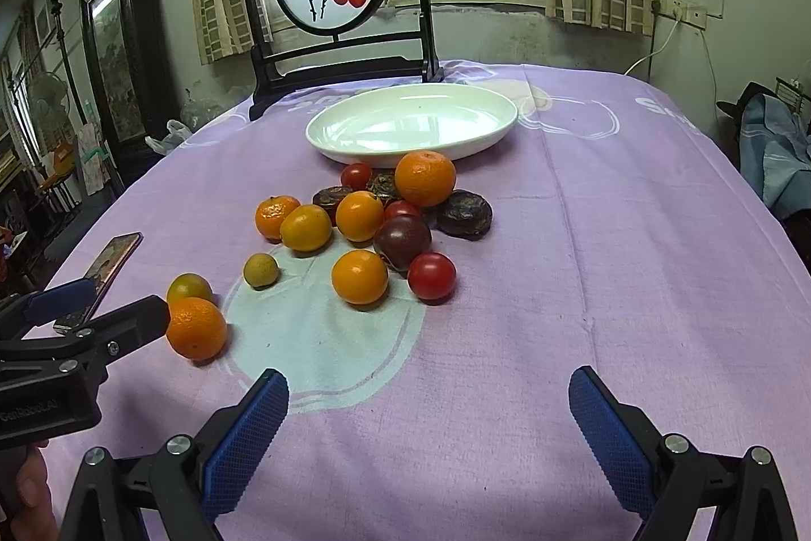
> Going from the red tomato at 433,273 to the black framed ornament stand at 272,84, what are the camera-frame left/right, up/down and forward/back distances? Use centimeters.
Left 32.4 cm, up 38.6 cm, forward 37.8 cm.
> For the black framed ornament stand at 272,84, the stationary target, which direction must the white plate at 458,120 be moved horizontally in the image?
Left.
> From this view, does the red tomato at 433,273 appear narrower than 6.8 cm?
Yes.
> Image-space vertical direction of the white plate at 458,120 relative to the red tomato at 433,273: up or down?
Up.
> Look at the white plate at 458,120. Is the red tomato at 433,273 closer to the camera than that, or farther?
Closer.
